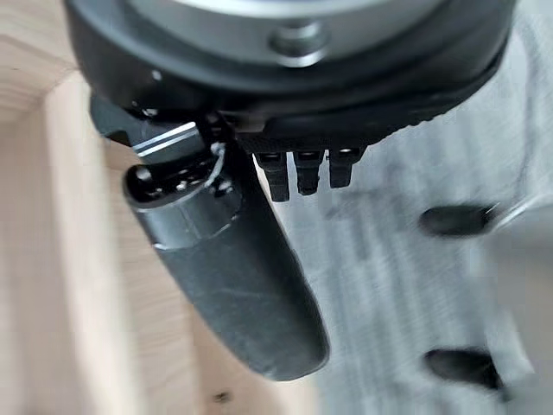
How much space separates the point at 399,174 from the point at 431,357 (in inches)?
15.14

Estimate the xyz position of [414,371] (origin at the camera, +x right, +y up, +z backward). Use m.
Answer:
(0.298, -0.335, -0.565)

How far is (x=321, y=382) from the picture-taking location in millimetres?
663

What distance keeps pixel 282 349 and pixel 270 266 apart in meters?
0.028

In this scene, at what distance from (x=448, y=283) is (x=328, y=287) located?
250 mm

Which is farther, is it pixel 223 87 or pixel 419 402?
pixel 419 402

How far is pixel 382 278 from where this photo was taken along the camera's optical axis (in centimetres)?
59.1

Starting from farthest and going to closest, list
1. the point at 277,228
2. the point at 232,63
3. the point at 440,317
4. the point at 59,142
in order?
1. the point at 440,317
2. the point at 59,142
3. the point at 277,228
4. the point at 232,63

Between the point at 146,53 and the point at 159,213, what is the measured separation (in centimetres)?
2.8

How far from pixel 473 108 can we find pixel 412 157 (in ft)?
0.437

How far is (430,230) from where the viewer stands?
1.768ft

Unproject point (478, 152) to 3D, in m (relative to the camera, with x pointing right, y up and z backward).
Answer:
(0.387, 0.118, -0.503)

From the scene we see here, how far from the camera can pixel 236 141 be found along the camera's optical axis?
2.52 inches

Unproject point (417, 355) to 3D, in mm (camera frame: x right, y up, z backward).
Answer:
(303, -299, -559)

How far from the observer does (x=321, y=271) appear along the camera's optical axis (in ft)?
2.172

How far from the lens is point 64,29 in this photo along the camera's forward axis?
26.4cm

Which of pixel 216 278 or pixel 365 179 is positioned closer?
pixel 216 278

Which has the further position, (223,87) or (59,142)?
(59,142)

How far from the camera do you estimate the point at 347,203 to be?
625 mm

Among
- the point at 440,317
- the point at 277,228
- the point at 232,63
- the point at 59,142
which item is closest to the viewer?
the point at 232,63

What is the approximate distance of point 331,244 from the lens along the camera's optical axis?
25.53 inches

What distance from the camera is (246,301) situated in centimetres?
6.5

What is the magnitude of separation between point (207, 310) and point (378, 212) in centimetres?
58.3
